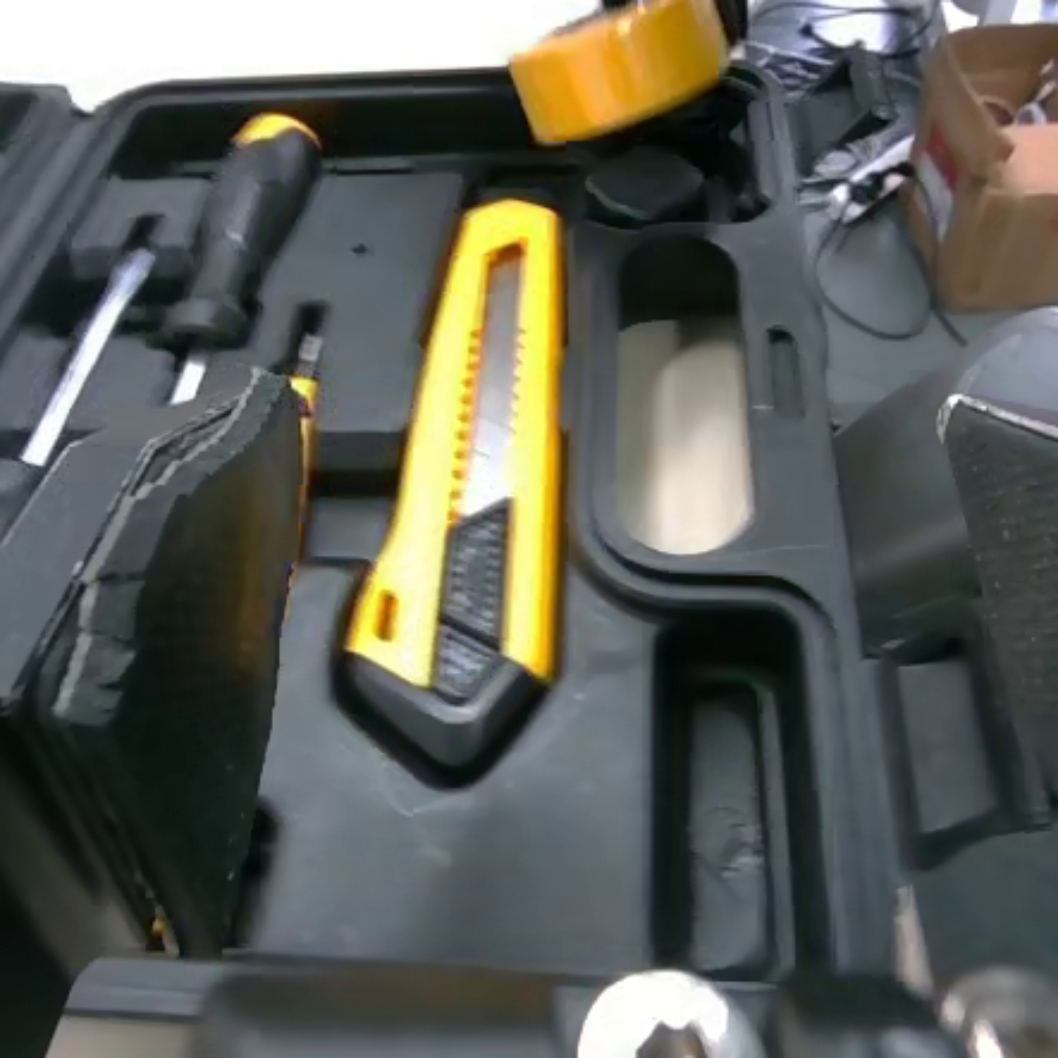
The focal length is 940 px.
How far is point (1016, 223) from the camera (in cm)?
102.4
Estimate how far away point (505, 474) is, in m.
0.187
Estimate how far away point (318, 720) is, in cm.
16.0
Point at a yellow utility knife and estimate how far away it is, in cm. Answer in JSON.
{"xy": [452, 638], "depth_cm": 16.5}
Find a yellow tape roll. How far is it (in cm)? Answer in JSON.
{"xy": [638, 60], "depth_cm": 20.4}
